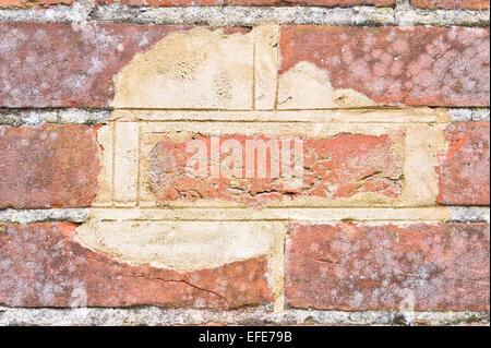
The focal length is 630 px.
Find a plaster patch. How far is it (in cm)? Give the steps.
Pixel: (179, 242)
Edge pixels: (79, 240), (273, 242)
Apparent size = sqrt((273 - 79)^2 + (242 - 240)^2) = 194 px
Actual size: about 14.9 cm
Distance = focal length * actual size / apparent size = 630 * 14.9 / 194 = 48.4 cm
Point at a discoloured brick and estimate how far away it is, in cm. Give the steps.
Pixel: (264, 186)
Edge pixels: (151, 172), (399, 166)
Apparent size = sqrt((399 - 151)^2 + (172 - 166)^2) = 248 px
Actual size: about 19.0 cm
Distance = focal length * actual size / apparent size = 630 * 19.0 / 248 = 48.3 cm
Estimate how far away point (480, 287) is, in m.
0.489
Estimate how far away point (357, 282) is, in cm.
48.7
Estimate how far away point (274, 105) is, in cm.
48.0
